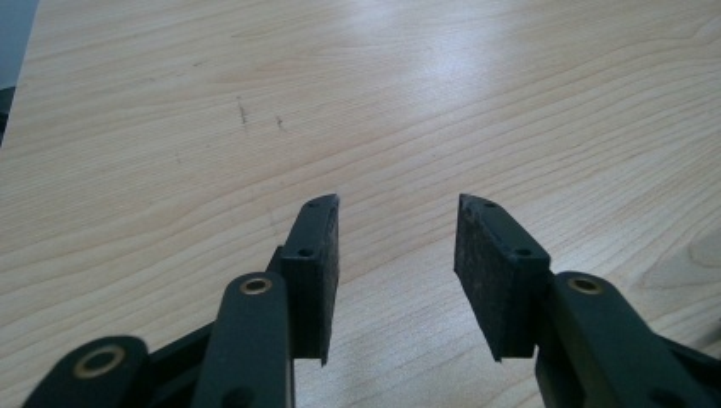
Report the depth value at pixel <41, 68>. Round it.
around 11 inches
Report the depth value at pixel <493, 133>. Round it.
around 8 inches
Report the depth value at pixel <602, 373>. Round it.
around 2 inches
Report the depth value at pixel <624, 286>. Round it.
around 6 inches
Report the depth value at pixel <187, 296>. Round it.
around 7 inches
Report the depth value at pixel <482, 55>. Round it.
around 10 inches
